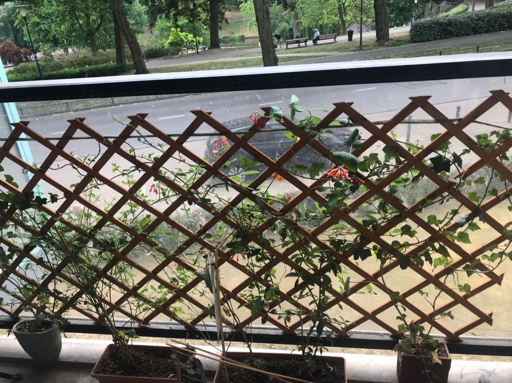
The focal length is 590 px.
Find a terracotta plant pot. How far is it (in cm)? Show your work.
Pixel: (417, 366)
Opposite edges: (396, 369), (451, 366)
Size in the image = √((451 − 396)² + (369 − 366)²) = 55 px
Actual size ≈ 14.2 cm
Distance = focal length × actual size ÷ size in the image = 590 × 14.2 ÷ 55 = 152.3 cm
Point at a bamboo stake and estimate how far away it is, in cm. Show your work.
Pixel: (237, 364)
Opposite edges: (165, 343), (313, 382)
Size in the image = √((313 − 165)² + (382 − 343)²) = 153 px
Actual size ≈ 35.0 cm
Distance = focal length × actual size ÷ size in the image = 590 × 35.0 ÷ 153 = 135.0 cm
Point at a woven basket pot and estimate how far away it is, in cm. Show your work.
Pixel: (40, 343)
Opposite edges: (12, 331), (59, 351)
Size in the image = √((59 − 12)² + (351 − 331)²) = 51 px
Actual size ≈ 14.8 cm
Distance = focal length × actual size ÷ size in the image = 590 × 14.8 ÷ 51 = 171.2 cm
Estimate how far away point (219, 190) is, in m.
1.483
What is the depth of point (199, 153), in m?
1.423
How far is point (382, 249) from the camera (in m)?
1.443
